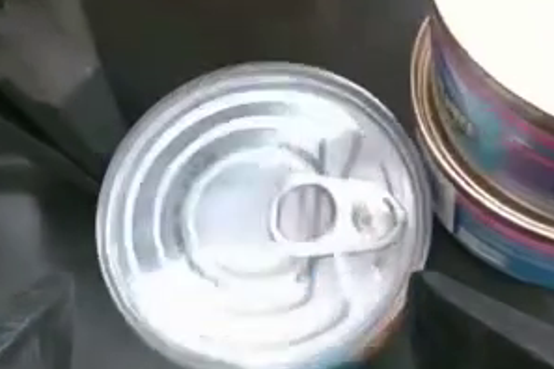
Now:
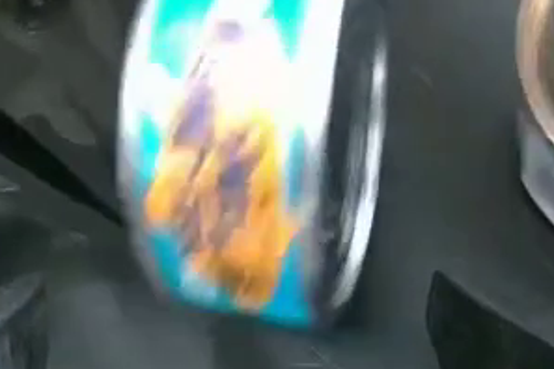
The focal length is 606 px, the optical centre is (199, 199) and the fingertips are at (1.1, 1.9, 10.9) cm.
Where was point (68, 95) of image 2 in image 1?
[33, 63]
